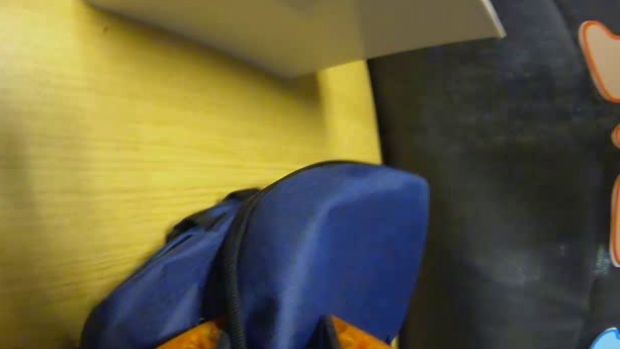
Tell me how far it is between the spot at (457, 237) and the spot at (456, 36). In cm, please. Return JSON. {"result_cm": 29.2}
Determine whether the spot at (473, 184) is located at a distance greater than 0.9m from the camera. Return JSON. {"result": false}
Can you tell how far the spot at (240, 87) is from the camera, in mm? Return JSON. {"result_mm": 204}
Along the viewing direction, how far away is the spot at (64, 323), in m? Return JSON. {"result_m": 0.084}
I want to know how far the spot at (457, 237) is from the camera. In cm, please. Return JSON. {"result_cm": 38.6}
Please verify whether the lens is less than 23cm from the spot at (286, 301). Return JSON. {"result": true}
